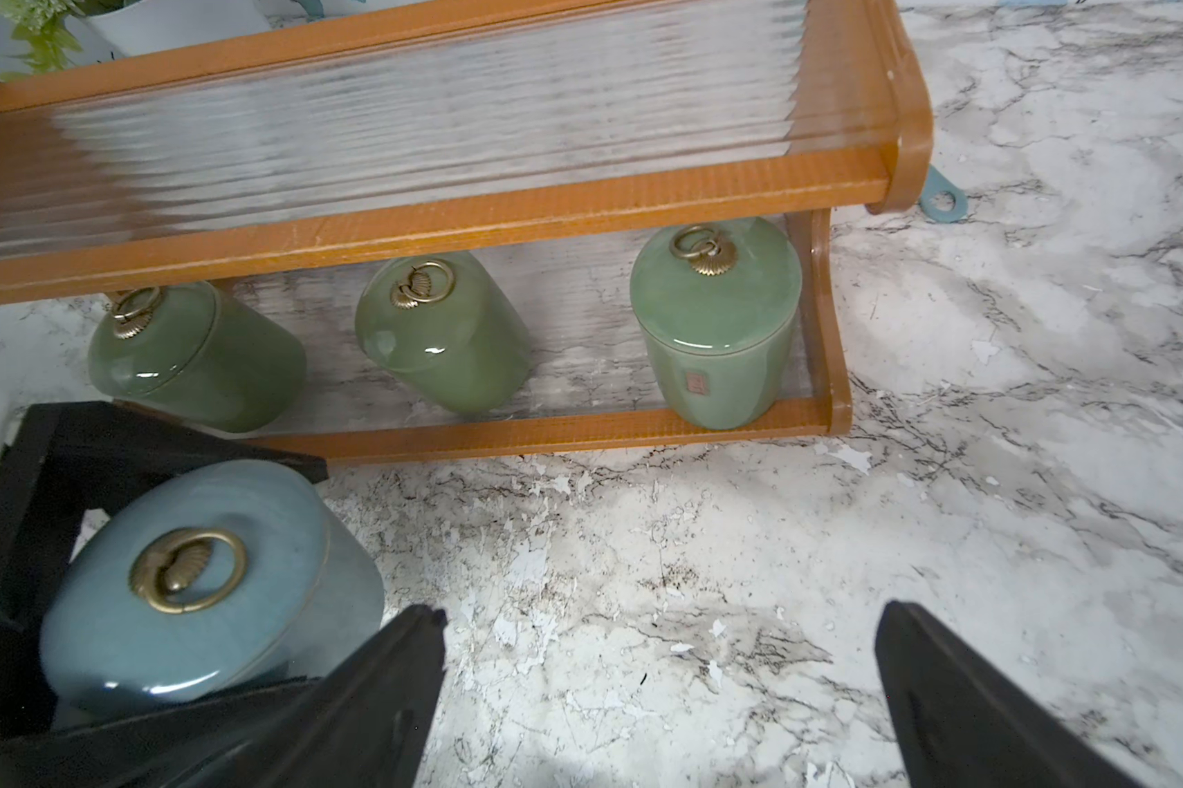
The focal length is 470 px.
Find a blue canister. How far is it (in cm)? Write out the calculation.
Pixel: (223, 587)
Endpoints: (182, 475), (225, 687)
Span in the image = √((225 - 182)² + (687 - 475)²) = 216 px
True span ≈ 7.1 cm
Distance = focal length · true span / span in the image = 470 · 7.1 / 216 = 15.4 cm
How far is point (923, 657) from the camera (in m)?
0.080
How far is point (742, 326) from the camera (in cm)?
19.7
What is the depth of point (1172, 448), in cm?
25.5
